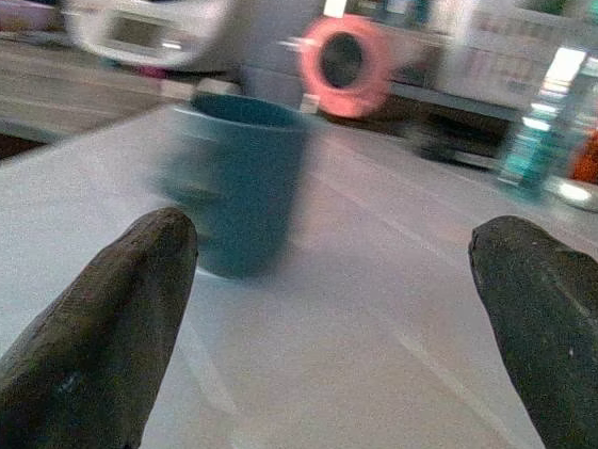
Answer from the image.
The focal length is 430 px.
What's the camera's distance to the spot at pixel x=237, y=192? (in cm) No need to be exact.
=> 20 centimetres
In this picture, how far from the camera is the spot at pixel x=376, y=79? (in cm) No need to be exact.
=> 62 centimetres
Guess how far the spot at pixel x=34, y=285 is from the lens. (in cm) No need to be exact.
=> 19 centimetres
